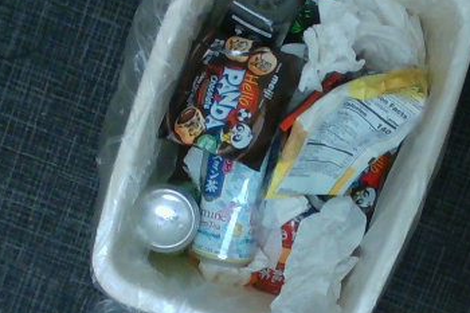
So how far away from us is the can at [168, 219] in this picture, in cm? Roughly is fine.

Approx. 66 centimetres.

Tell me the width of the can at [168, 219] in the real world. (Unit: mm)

Approx. 49 millimetres.

